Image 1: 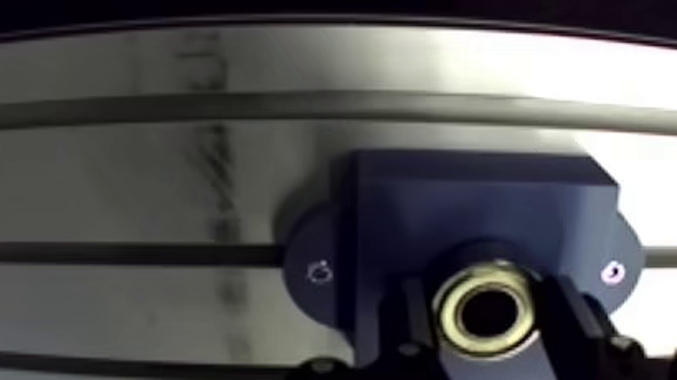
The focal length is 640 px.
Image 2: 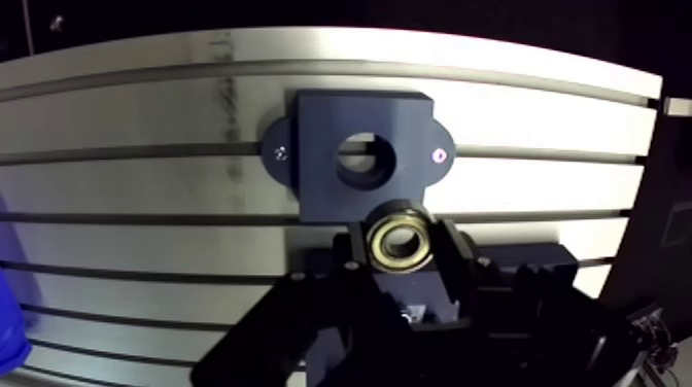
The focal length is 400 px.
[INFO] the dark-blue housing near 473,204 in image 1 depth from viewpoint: 17.0 cm
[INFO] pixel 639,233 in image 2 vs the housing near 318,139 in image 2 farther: Pixel 639,233 in image 2
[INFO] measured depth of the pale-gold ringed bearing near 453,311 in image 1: 17.2 cm
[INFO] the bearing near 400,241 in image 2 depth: 18.9 cm
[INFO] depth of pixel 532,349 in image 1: 18.6 cm
